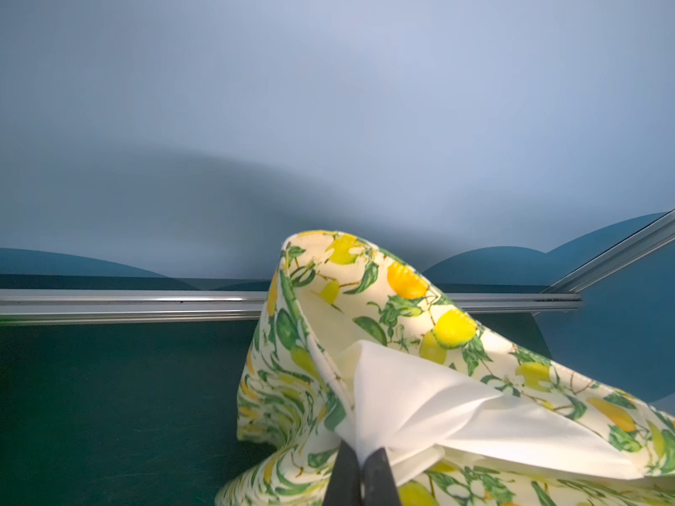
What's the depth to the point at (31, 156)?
That's 24.1 cm.
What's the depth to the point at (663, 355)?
That's 46.2 cm.
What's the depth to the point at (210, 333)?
That's 44.4 cm.
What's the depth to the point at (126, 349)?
That's 40.6 cm.
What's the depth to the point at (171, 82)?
That's 20.8 cm.
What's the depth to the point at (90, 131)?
That's 23.1 cm.
